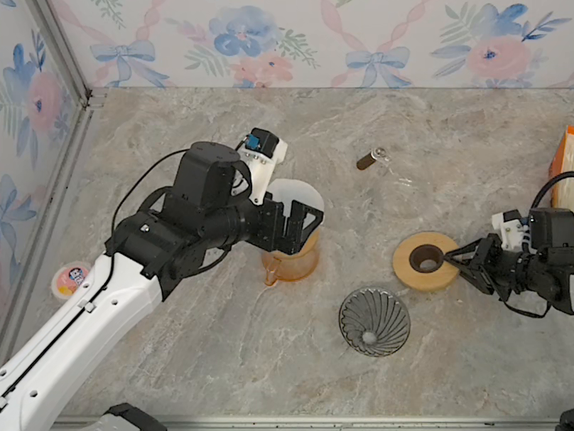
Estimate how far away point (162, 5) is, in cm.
109.2
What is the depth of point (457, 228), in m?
1.01
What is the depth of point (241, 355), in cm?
85.6
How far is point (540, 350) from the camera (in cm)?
86.8
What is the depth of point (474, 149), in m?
1.14
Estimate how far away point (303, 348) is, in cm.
86.5
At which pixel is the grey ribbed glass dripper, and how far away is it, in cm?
(374, 321), 85.8 cm
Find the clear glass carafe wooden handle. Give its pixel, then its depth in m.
(368, 158), 1.008 m
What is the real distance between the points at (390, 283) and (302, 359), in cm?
20.2
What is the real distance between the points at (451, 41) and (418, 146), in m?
0.25
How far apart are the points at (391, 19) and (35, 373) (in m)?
0.92
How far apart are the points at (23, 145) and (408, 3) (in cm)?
82.0
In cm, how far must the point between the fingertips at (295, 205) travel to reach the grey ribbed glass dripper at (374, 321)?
25.2
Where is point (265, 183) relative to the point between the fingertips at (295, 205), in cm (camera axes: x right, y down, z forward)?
-3.7, -3.8, -9.3
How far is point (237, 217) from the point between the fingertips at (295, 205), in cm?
14.2
